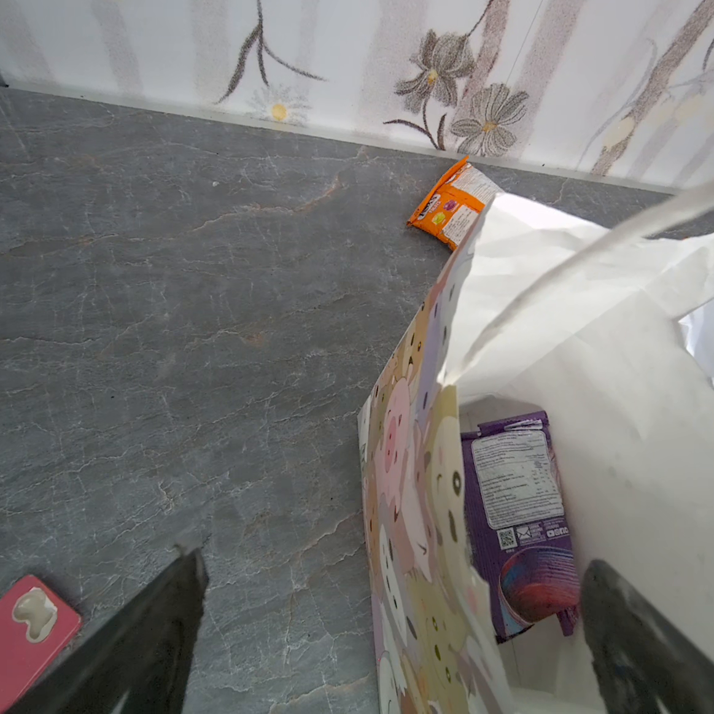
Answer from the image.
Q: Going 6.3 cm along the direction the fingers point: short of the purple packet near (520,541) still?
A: yes
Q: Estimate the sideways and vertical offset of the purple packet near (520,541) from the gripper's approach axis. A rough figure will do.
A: 9 cm to the right, 16 cm down
